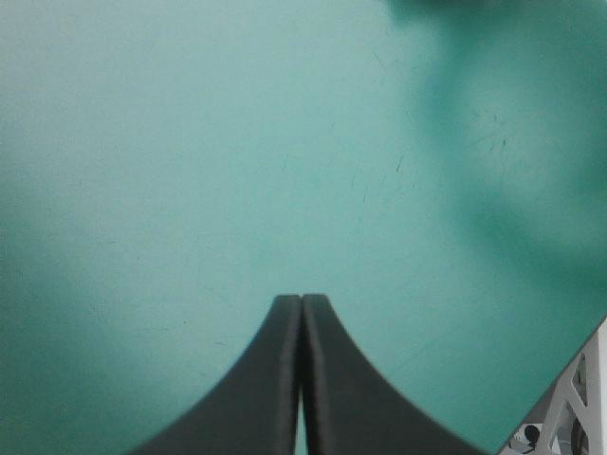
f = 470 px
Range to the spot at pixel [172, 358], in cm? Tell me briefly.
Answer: The camera sees the spot at pixel [172, 358] at a depth of 36cm.
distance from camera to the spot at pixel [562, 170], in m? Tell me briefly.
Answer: From the lens, the spot at pixel [562, 170] is about 0.50m away.
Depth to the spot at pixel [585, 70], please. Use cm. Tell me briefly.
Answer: The distance between the lens and the spot at pixel [585, 70] is 58cm.
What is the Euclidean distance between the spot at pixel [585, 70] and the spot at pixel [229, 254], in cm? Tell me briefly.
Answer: The distance of the spot at pixel [585, 70] from the spot at pixel [229, 254] is about 49cm.
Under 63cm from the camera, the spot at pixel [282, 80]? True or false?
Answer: true
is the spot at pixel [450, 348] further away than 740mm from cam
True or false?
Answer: false
